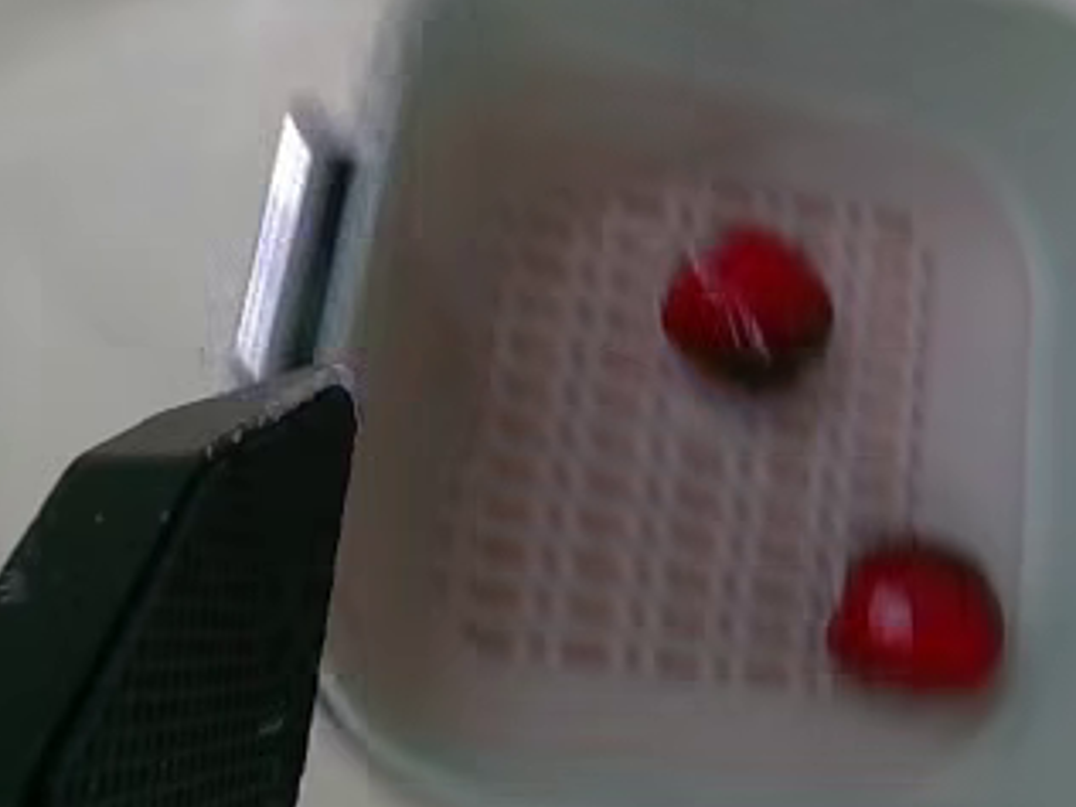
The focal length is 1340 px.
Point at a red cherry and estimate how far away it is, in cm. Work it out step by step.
Position in the image: (917, 624)
Edge pixels: (832, 618), (1002, 618)
Span in pixels = 1002 − 832 = 170 px
True span ≈ 3.2 cm
Depth = focal length × true span ÷ span in pixels = 1340 × 3.2 ÷ 170 = 25.2 cm
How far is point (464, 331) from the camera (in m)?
0.253
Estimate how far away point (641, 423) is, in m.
0.259
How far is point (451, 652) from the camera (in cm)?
23.9
